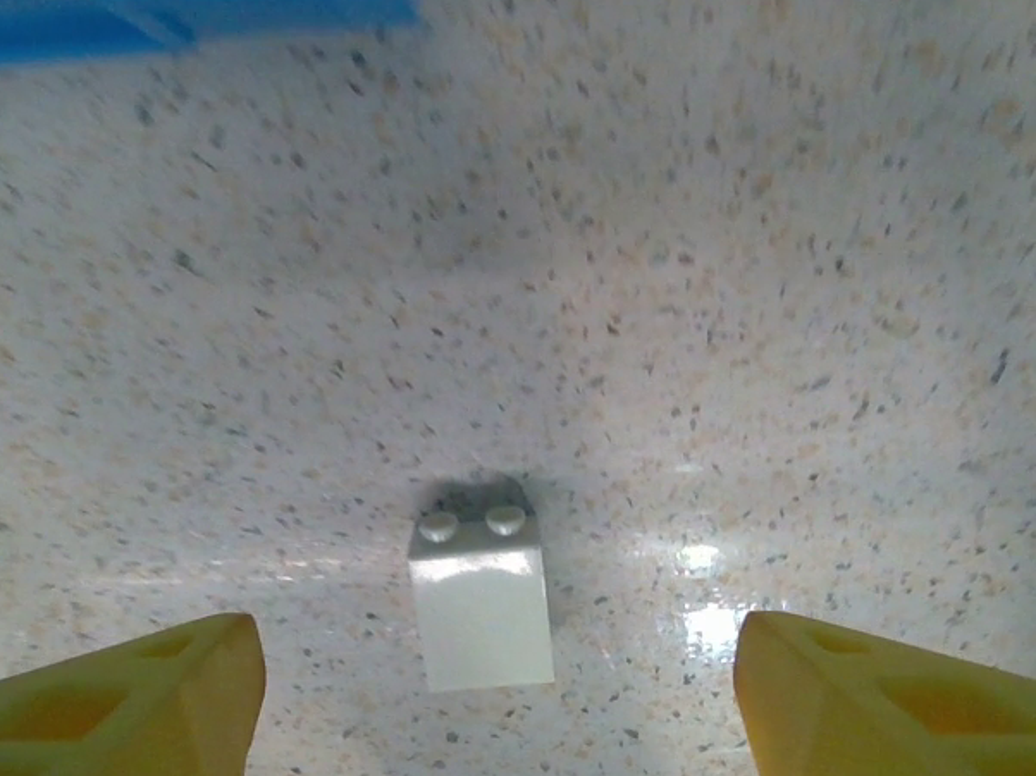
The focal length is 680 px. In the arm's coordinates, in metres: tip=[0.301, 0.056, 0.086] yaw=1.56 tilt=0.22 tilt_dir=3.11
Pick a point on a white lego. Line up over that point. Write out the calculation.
White lego: pixel (482, 601)
Spot straight below the gripper: (494, 467)
Offset right in the image ≈ -0.003 m
Offset up in the image ≈ -0.028 m
Image right, in the arm's axes = (cos(yaw), sin(yaw)) = (cos(1.56), sin(1.56)) = (0.011, 1.000)
Image up, in the arm's axes = (-sin(yaw), cos(yaw)) = (-1.000, 0.011)
Move = offset right * image right + offset up * image up = -0.003 * (0.011, 1.000) + (-0.028) * (-1.000, 0.011) = (0.028, -0.003) m
New position = tip + move = (0.301, 0.056) + (0.028, -0.003) = (0.329, 0.053) m
Distance to move = sqrt(0.028^2 + (-0.003)^2) = 0.028 m
Lined up before the move (within 0.02 m)? 0.028 >= 0.02, so no
